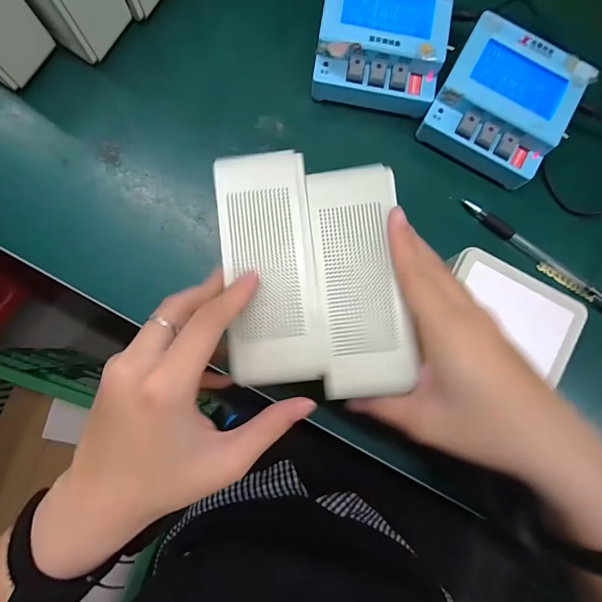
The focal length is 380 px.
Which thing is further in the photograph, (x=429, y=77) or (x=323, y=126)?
(x=323, y=126)

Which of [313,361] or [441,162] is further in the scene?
[441,162]

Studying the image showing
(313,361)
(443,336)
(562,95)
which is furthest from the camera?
(562,95)

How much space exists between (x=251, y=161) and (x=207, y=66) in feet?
0.584

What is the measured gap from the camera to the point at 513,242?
0.332m

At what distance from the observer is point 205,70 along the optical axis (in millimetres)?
345

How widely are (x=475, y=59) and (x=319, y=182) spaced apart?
0.188 m

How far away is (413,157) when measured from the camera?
34.5cm

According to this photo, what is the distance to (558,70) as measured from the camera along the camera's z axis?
303 millimetres

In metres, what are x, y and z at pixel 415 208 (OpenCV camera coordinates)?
(0.105, -0.086, 0.353)

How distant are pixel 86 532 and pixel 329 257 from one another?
18.8cm

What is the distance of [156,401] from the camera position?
174 millimetres

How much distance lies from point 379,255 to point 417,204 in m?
0.153

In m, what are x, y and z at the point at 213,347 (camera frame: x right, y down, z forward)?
(-0.043, 0.023, 0.188)

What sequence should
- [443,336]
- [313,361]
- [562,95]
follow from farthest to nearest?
[562,95] → [313,361] → [443,336]

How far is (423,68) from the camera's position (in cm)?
31.2

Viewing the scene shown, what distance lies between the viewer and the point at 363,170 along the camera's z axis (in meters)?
0.233

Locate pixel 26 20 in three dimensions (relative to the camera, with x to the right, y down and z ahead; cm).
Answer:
(-21.2, -21.7, 30.3)

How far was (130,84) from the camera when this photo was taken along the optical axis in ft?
1.117

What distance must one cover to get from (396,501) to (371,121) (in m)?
0.409

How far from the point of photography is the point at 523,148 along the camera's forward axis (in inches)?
12.25

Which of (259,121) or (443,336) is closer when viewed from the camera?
(443,336)

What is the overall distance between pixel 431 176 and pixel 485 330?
18.9 centimetres
